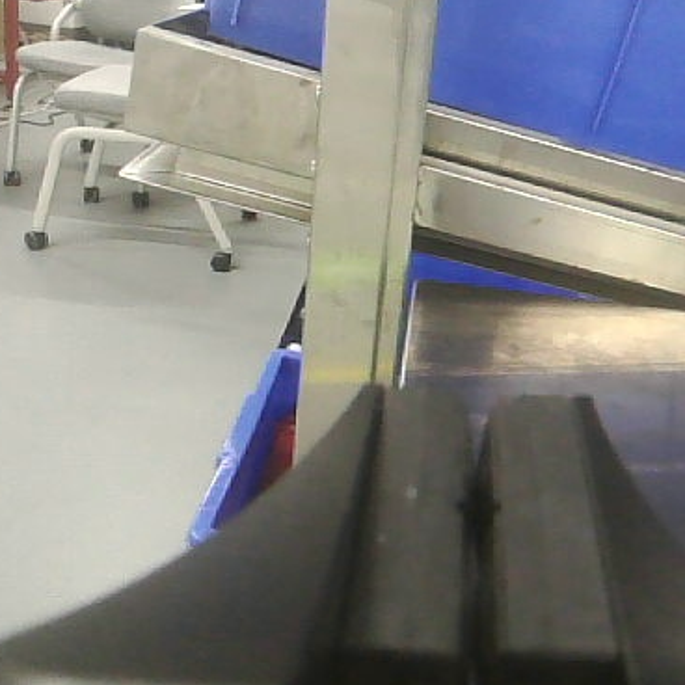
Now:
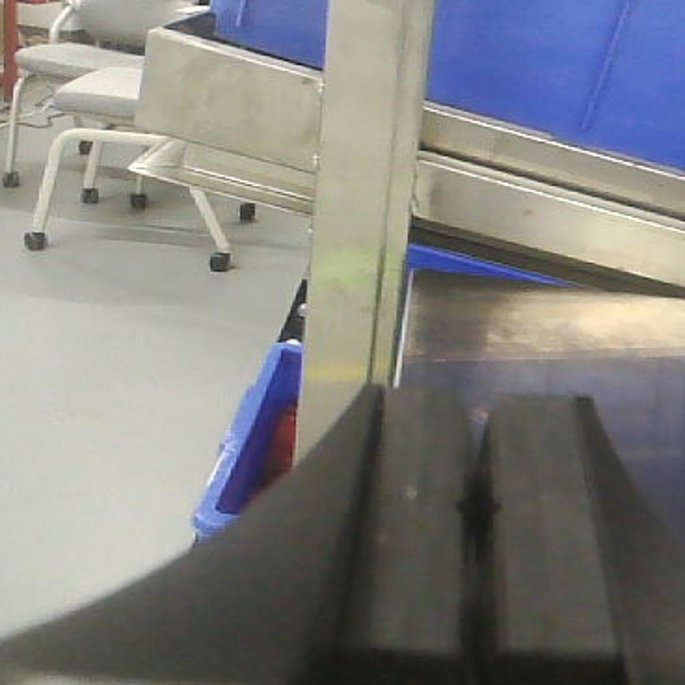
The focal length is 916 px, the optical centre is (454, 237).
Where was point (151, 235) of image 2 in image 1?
[152, 234]
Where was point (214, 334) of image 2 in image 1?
[216, 334]
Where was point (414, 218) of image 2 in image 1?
[417, 227]
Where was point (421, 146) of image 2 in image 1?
[424, 150]
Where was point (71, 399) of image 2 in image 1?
[71, 401]
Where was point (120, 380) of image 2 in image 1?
[120, 382]
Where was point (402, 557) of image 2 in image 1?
on the gripper
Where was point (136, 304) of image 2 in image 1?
[137, 304]
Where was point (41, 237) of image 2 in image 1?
[42, 236]
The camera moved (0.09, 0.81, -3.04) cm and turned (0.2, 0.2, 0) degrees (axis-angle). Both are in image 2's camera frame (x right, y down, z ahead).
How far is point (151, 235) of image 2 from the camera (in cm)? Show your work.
In image 1: (152, 234)
Lens distortion: small
Corrected for the turn = (152, 234) rotated by (-0.2, -0.2, 0) degrees = (148, 237)
Disparity in x = 148 − 151 = -3 px, too small to triangulate
Depth ≈ 351.8 cm
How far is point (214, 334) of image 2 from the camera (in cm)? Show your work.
In image 1: (216, 334)
Lens distortion: small
Corrected for the turn = (216, 334) rotated by (-0.2, -0.2, 0) degrees = (212, 337)
Disparity in y = 337 − 334 = 3 px, too small to triangulate
Depth ≈ 285.2 cm
